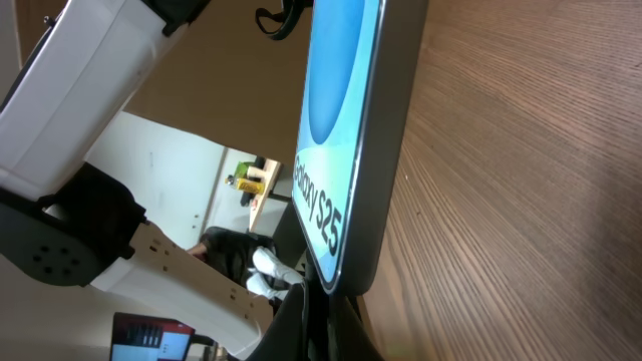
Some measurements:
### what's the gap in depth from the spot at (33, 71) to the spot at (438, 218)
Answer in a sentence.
The depth offset of the spot at (438, 218) relative to the spot at (33, 71) is 175mm.

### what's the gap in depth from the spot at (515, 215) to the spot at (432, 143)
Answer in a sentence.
The depth offset of the spot at (432, 143) relative to the spot at (515, 215) is 145mm.

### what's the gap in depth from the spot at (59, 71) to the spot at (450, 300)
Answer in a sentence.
The depth offset of the spot at (450, 300) relative to the spot at (59, 71) is 124mm.

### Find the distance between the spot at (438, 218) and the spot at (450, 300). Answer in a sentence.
The segment joining the spot at (438, 218) and the spot at (450, 300) has a length of 94mm.

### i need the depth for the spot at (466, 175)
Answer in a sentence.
The spot at (466, 175) has a depth from the camera of 362mm.

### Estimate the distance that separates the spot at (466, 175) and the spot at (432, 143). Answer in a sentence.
As the crow flies, the spot at (466, 175) to the spot at (432, 143) is 88mm.

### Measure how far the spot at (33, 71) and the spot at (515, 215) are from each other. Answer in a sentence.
The distance separating the spot at (33, 71) and the spot at (515, 215) is roughly 389mm.

